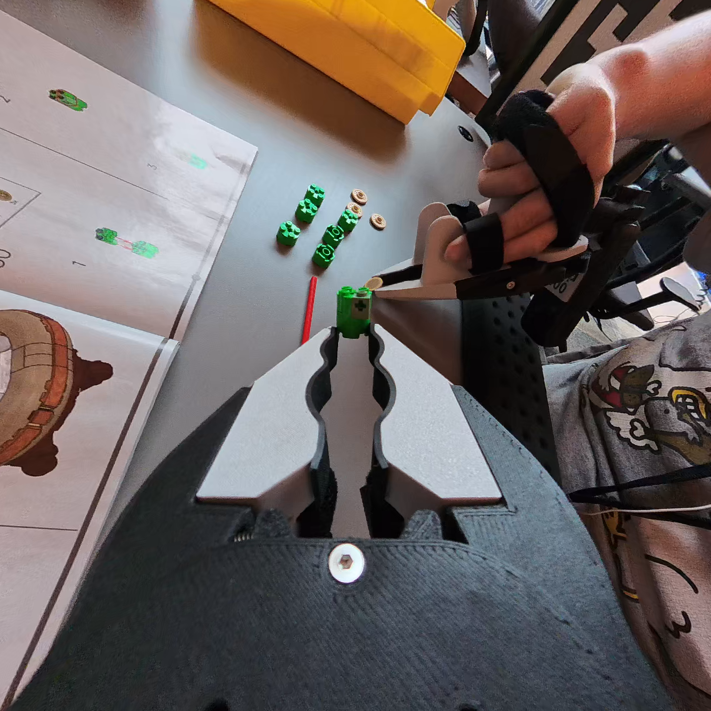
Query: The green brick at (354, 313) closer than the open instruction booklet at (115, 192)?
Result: Yes.
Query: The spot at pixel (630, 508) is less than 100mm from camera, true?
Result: No.
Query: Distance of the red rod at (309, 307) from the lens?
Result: 218mm from the camera.
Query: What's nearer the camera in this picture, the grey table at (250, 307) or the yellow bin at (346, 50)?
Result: Going with the grey table.
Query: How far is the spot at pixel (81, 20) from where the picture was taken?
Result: It's roughly 224mm from the lens.
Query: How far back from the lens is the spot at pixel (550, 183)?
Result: 177mm or so.
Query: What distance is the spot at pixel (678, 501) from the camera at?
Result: The camera is 229mm from the spot at pixel (678, 501).
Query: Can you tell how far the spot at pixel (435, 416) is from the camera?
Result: Roughly 83mm.
